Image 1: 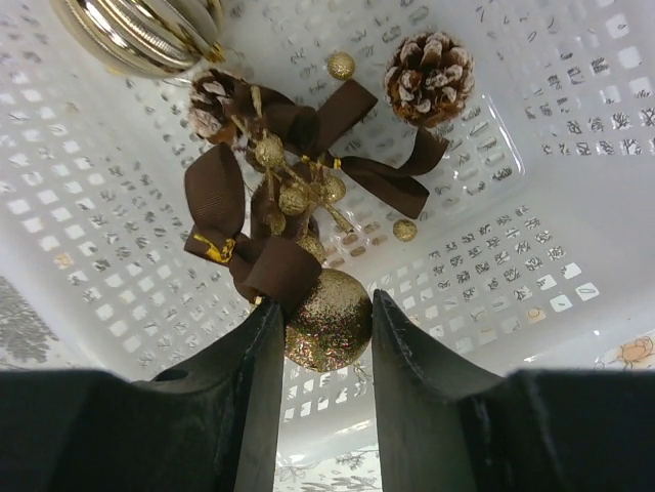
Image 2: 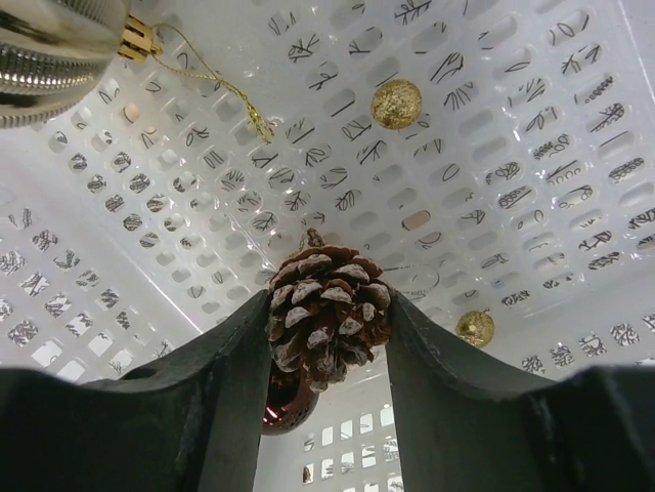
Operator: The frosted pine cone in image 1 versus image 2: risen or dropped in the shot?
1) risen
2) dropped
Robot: 1
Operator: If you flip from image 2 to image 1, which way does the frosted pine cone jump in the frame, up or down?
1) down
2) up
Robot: 2
